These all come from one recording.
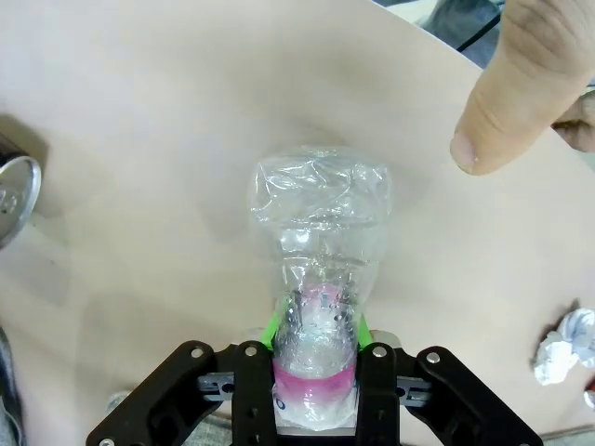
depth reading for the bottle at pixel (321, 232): 12.6 cm
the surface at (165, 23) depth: 14.1 cm
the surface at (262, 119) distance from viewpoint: 16.4 cm
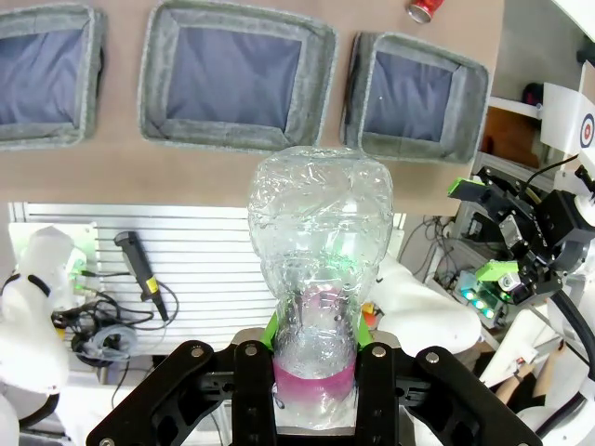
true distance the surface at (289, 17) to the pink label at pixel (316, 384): 49.4 cm
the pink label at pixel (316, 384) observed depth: 11.1 cm
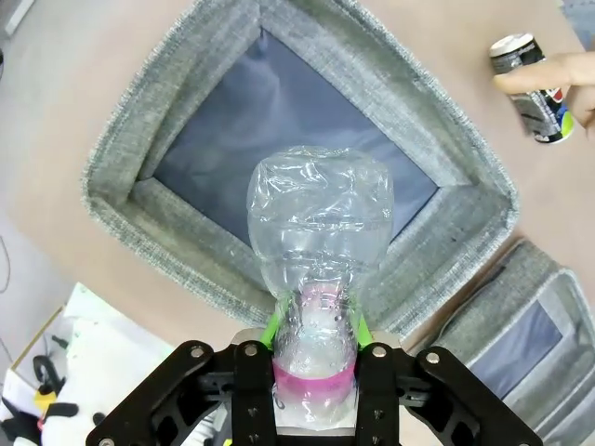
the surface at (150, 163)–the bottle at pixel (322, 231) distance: 22.1 cm
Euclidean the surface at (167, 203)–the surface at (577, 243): 65.1 cm
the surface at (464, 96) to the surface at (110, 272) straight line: 43.6 cm
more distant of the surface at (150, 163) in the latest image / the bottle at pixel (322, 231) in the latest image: The surface at (150, 163) in the latest image
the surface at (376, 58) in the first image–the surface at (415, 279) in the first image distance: 13.6 cm
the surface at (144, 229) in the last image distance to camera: 25.8 cm
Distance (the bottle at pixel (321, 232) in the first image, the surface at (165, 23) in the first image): 13.1 cm
